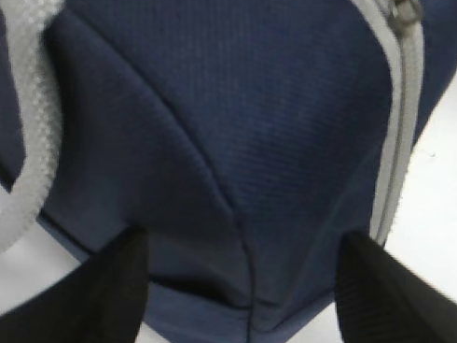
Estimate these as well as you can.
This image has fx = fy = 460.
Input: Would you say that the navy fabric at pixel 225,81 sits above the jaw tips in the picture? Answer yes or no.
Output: Yes.
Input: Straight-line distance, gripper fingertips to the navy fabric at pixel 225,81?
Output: 5.9 cm away.
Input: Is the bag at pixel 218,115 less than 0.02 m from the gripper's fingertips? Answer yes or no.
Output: no
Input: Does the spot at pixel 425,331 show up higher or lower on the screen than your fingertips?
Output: In the camera image, the spot at pixel 425,331 appears lower than the fingertips.
